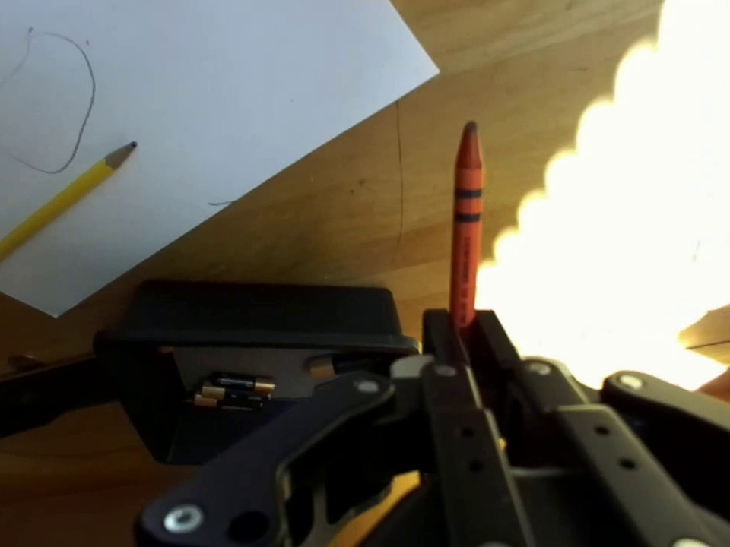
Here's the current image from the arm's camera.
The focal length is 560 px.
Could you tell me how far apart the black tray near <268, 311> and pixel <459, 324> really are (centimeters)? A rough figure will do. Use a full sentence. Pixel <459, 324> lies at a distance from the black tray near <268, 311> of about 16 centimeters.
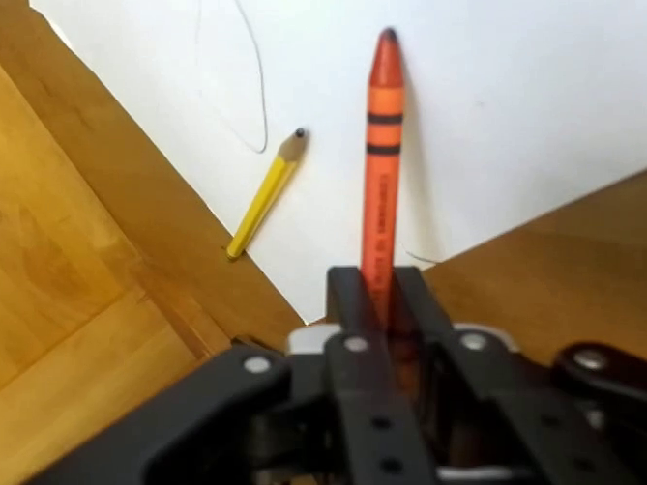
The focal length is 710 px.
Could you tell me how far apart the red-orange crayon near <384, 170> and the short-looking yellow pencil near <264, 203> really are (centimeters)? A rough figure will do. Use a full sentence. The short-looking yellow pencil near <264, 203> lies at a distance from the red-orange crayon near <384, 170> of about 12 centimeters.
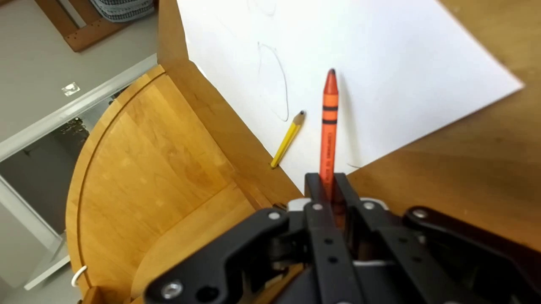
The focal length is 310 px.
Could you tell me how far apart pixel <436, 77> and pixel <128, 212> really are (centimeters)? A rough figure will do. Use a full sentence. Pixel <128, 212> lies at a distance from pixel <436, 77> of about 64 centimeters.
